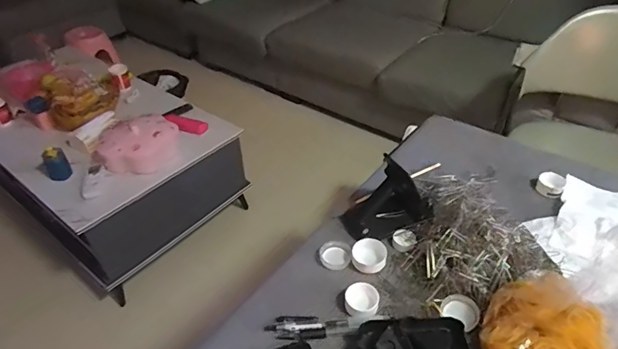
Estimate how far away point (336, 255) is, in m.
0.558
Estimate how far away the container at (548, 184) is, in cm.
65.1
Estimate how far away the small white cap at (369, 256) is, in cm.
55.1
